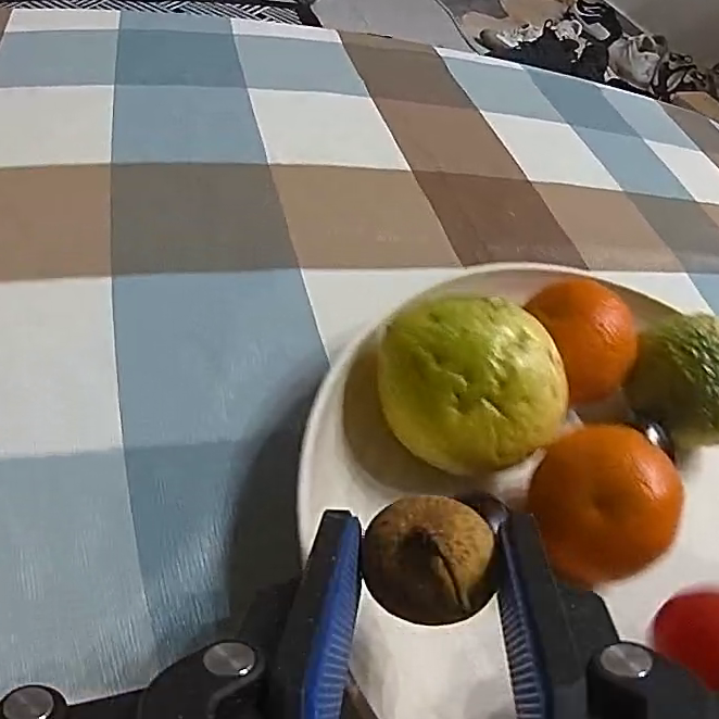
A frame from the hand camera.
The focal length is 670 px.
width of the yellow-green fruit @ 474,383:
48 millimeters
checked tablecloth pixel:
10,329
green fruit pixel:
696,380
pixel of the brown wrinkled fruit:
429,558
